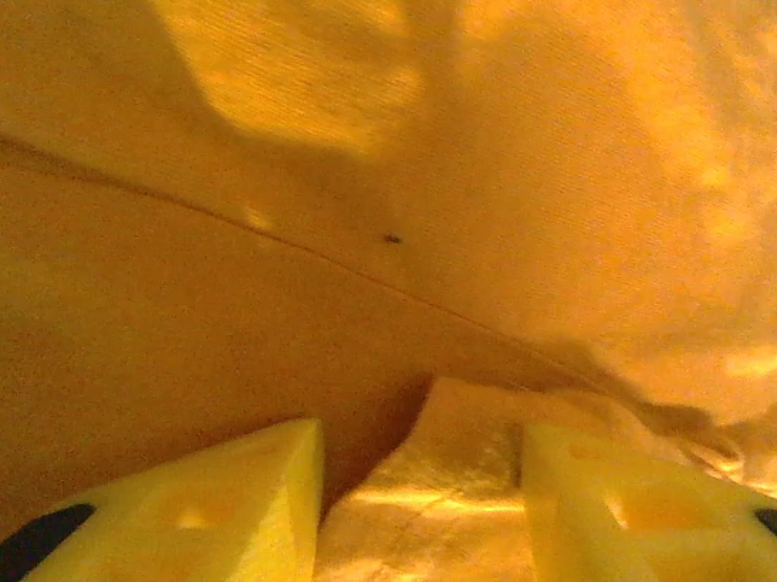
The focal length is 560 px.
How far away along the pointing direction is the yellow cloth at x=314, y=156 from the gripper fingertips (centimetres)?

1.5 centimetres from the fingertips.

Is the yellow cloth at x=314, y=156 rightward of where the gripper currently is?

no

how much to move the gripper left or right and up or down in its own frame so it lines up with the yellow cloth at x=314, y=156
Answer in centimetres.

Move the gripper 1.7 centimetres to the left and 4.6 centimetres up.

